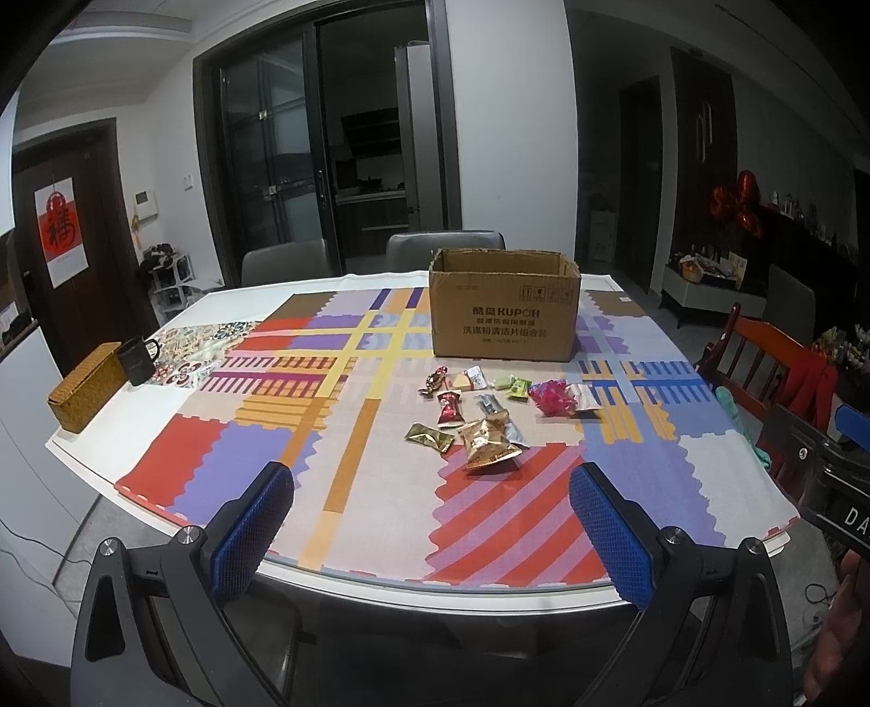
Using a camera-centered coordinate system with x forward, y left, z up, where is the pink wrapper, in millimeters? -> 418, -161, -35
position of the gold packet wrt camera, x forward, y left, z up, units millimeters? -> 356, -62, -82
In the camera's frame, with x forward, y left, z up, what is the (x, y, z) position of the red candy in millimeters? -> 434, -24, -51
